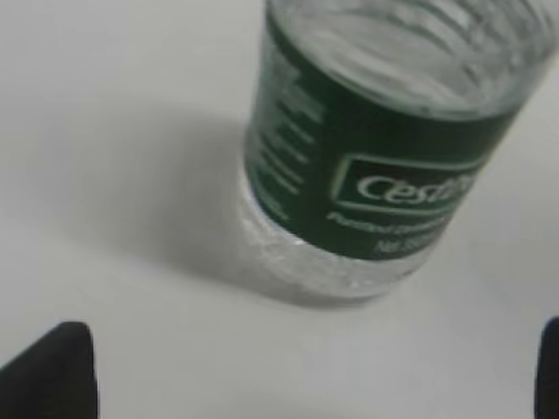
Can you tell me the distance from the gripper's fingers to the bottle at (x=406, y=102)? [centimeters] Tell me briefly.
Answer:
5.0 cm in a straight line.
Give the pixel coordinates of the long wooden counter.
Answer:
No long wooden counter in view, so I can't say.
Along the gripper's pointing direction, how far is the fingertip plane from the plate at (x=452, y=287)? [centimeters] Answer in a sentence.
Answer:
This image doesn't seem to have a plate in it.
